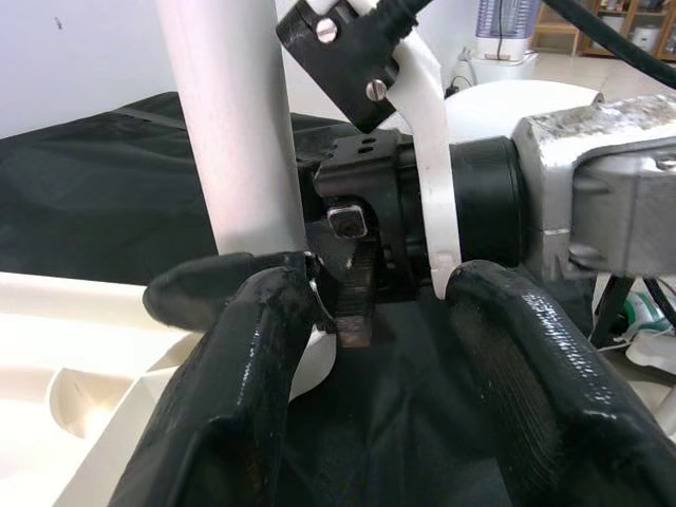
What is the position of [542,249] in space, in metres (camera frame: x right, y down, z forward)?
(0.055, 0.000, 0.124)

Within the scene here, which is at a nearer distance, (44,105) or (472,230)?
(472,230)

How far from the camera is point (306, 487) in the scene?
0.156 meters

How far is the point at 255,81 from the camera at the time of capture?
14.1cm

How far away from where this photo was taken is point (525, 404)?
64 mm

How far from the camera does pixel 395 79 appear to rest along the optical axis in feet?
0.362

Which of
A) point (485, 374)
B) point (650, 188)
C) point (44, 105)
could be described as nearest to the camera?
point (485, 374)

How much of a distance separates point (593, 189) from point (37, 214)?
352 millimetres

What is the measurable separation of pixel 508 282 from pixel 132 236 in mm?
268

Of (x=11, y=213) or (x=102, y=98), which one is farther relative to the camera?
(x=102, y=98)

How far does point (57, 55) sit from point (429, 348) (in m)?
0.506

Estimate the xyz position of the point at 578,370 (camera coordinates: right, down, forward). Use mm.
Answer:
(31, 17, 59)

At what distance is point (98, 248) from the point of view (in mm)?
275

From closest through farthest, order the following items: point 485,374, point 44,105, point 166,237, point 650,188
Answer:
point 485,374
point 650,188
point 166,237
point 44,105

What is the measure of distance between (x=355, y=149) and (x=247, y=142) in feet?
0.121

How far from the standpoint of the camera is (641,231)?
0.375 ft

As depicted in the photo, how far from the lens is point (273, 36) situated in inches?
5.55

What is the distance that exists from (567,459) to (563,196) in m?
0.079

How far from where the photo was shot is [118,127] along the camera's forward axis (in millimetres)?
455

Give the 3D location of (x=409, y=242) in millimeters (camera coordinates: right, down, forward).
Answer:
(19, -2, 133)

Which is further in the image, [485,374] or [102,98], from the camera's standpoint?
[102,98]

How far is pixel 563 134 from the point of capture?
118 mm

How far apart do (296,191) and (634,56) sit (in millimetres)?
115
